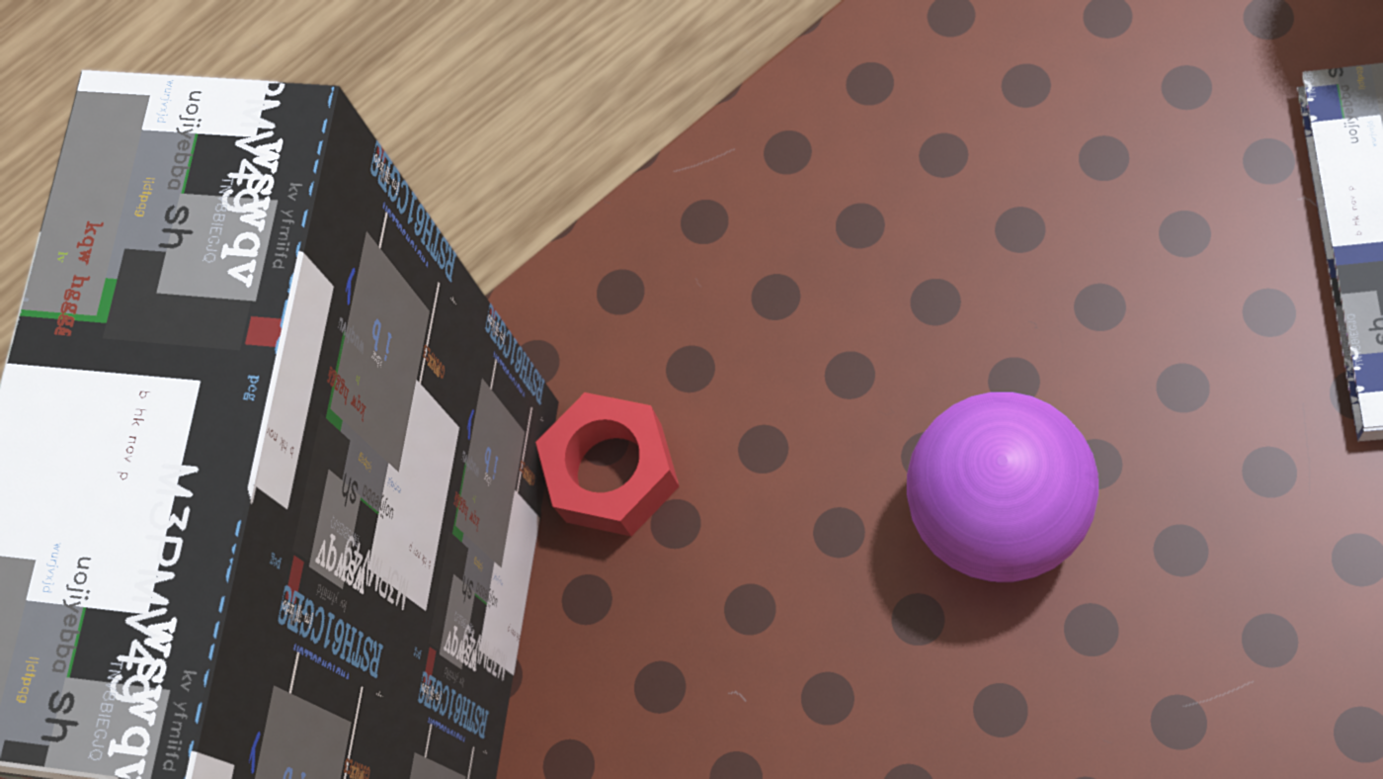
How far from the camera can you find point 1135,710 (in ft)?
1.87

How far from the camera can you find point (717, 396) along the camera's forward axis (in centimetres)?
62.1

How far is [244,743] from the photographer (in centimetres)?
39.6

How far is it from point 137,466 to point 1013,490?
25.3cm

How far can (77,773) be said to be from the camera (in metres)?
0.38

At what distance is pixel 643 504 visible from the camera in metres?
0.60

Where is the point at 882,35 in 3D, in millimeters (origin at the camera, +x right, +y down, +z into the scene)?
(66, -122, 654)

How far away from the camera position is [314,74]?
1.75 metres

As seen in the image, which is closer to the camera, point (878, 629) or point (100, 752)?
point (100, 752)

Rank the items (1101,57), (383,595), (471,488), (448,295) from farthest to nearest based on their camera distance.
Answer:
1. (1101,57)
2. (471,488)
3. (448,295)
4. (383,595)

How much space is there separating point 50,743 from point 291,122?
14.0cm

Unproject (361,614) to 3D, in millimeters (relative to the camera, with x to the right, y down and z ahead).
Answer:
(-80, 54, 459)

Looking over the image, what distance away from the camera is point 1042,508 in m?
0.54

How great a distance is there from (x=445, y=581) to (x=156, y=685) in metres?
0.15

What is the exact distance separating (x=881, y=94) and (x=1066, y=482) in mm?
169

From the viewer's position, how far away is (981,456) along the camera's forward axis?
0.54 metres

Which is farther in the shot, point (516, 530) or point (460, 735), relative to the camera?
point (516, 530)
